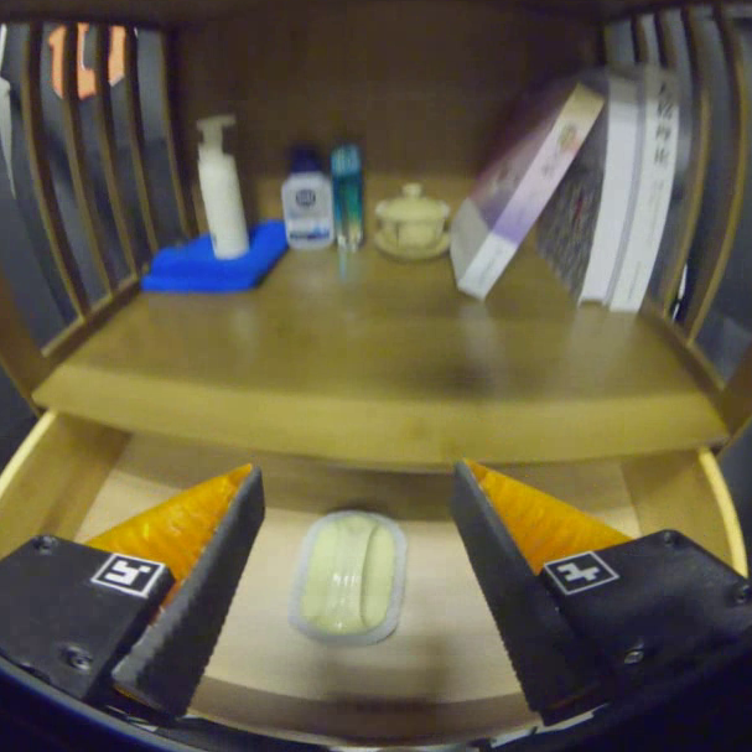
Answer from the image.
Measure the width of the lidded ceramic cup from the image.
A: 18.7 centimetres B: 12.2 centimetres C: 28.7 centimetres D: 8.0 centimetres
D
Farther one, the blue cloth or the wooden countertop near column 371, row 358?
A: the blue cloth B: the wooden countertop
A
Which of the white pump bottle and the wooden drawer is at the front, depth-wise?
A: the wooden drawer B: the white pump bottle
A
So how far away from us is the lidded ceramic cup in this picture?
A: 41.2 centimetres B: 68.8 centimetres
A
